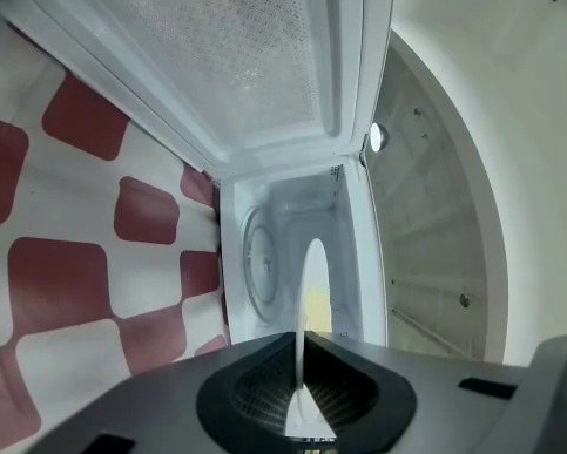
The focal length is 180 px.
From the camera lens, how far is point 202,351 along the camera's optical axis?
0.207m

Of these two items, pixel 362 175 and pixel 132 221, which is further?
pixel 362 175

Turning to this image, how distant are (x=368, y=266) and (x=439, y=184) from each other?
3.820 metres

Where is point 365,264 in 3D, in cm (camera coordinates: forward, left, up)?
(22.1, -11.1, -5.0)

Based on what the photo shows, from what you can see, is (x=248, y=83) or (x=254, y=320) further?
(x=254, y=320)

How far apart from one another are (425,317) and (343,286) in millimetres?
4700

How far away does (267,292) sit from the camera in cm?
35.0

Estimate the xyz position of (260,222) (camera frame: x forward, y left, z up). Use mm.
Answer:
(365, 48, 10)

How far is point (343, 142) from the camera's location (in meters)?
0.215

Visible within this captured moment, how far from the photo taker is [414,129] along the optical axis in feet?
9.595

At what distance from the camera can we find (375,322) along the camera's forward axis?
203 millimetres

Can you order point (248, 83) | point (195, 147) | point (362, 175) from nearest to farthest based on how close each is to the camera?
point (248, 83) < point (195, 147) < point (362, 175)

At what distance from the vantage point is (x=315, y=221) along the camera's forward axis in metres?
0.508

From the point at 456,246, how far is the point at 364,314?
12.235 feet

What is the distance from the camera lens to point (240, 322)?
25.1 centimetres

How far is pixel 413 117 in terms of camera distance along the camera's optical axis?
2.826 metres

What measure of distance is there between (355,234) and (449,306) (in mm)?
4176

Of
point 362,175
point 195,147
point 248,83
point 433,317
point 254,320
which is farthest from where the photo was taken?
point 433,317

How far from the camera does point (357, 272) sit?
0.226m

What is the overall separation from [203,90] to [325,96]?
12.0cm

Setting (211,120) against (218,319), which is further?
(218,319)

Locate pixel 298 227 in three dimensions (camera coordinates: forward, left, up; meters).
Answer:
(0.519, -0.045, 0.000)

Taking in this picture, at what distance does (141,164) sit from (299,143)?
19.1 centimetres
